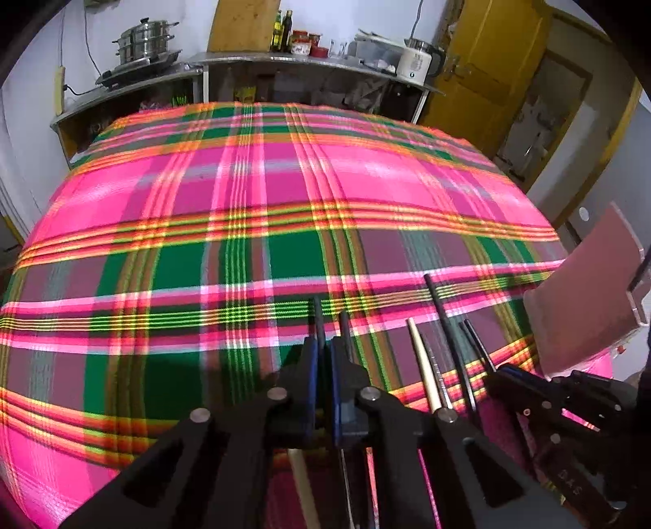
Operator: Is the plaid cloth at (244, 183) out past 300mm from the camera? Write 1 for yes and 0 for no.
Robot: 0
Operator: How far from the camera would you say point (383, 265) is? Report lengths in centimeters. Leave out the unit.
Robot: 17.0
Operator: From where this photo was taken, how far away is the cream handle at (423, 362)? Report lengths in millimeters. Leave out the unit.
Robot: 135
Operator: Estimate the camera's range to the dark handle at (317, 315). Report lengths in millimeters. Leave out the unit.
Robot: 139
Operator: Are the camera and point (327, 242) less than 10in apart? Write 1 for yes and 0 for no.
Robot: 1
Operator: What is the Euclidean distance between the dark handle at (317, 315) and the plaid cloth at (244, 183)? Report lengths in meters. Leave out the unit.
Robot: 0.129
